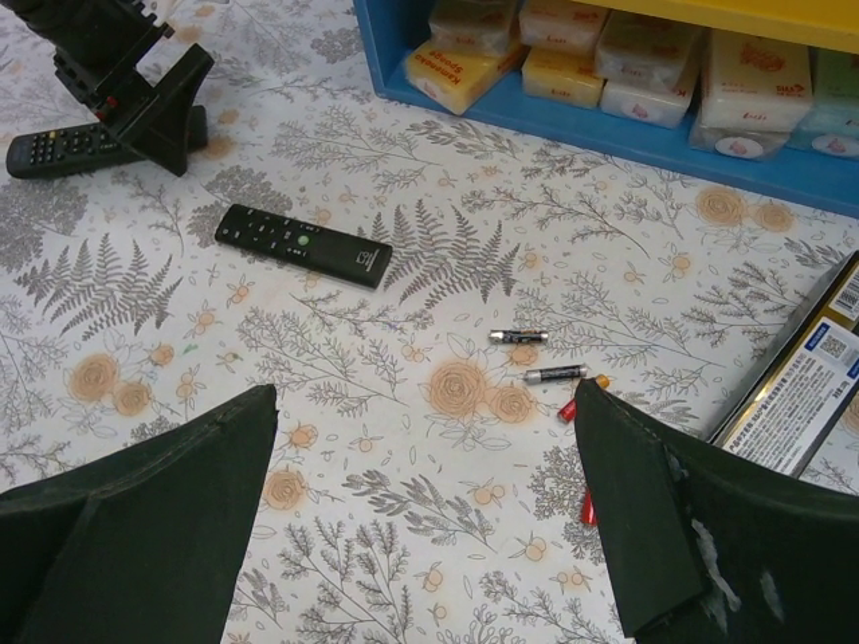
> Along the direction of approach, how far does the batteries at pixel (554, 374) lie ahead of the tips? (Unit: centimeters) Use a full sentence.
In the pointing direction, the distance still to close between the jaws and the batteries at pixel (554, 374) is 13 centimeters.
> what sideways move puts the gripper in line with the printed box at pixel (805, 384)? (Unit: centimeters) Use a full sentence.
To line the gripper up with the printed box at pixel (805, 384), it needs to move 24 centimeters to the right.
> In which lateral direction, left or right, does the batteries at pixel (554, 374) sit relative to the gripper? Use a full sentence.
The batteries at pixel (554, 374) is positioned to the gripper's right.
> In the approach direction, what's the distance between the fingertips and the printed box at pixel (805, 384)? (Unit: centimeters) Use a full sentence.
The axial distance from the jaws to the printed box at pixel (805, 384) is 10 centimeters.
